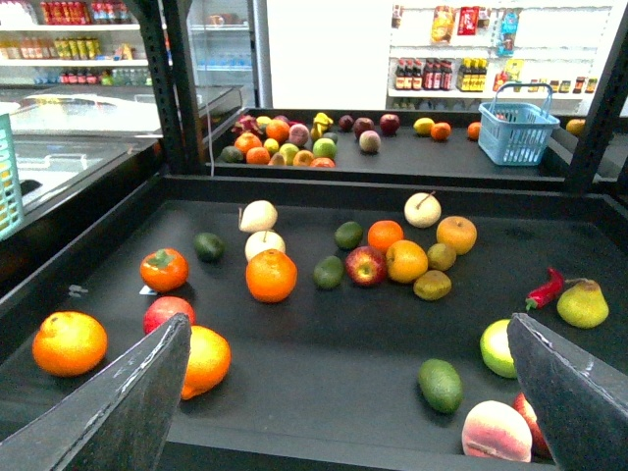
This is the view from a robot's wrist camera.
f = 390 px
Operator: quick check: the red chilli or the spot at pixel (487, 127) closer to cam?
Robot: the red chilli
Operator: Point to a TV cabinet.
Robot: I can't spot any TV cabinet.
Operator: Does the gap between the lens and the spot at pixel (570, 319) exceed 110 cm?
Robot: no
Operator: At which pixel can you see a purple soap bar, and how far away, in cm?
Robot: I can't spot any purple soap bar.
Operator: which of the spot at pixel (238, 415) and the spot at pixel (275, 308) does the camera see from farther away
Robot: the spot at pixel (275, 308)
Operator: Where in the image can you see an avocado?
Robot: (440, 384)
